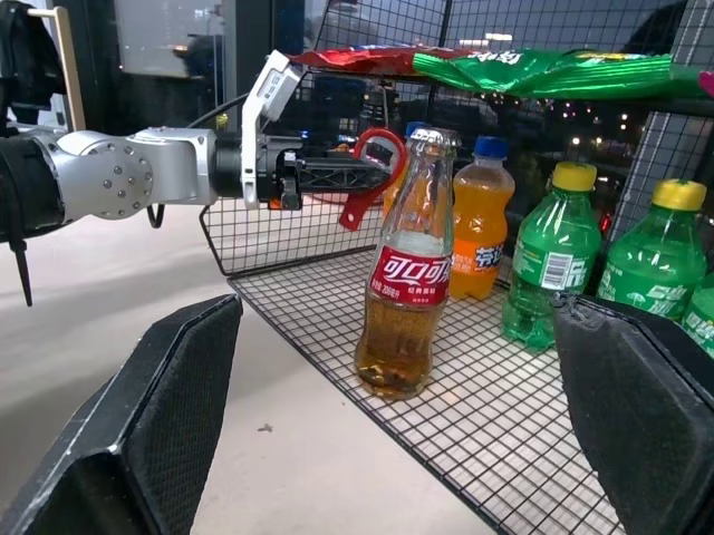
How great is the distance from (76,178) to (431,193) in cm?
22.2

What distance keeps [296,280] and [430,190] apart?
224 mm

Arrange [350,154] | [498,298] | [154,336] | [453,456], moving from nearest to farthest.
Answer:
[154,336] → [453,456] → [350,154] → [498,298]

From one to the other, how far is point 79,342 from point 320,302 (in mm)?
200

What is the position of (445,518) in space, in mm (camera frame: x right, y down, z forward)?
(48, 133, 227)

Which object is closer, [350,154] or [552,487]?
[552,487]

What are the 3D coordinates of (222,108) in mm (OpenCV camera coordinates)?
(-109, -131, 366)

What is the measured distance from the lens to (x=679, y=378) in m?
0.064

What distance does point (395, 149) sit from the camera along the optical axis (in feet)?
1.158

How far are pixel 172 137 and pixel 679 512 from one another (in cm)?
34.3

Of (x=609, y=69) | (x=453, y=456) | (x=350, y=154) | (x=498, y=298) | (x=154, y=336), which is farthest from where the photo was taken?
(x=498, y=298)

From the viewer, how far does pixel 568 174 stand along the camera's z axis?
0.328 meters

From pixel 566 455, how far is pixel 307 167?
0.855ft

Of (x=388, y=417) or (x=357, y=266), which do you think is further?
(x=357, y=266)

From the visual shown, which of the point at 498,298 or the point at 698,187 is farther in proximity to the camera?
the point at 498,298

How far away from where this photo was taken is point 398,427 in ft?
0.940

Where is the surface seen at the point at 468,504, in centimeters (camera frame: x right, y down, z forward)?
(6.2, 13.0, 23.7)

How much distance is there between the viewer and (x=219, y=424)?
85mm

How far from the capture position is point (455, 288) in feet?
1.476

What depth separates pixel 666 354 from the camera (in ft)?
0.223

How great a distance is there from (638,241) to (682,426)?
30.1 cm

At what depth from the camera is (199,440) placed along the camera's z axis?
7.4 cm

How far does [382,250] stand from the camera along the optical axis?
11.16 inches
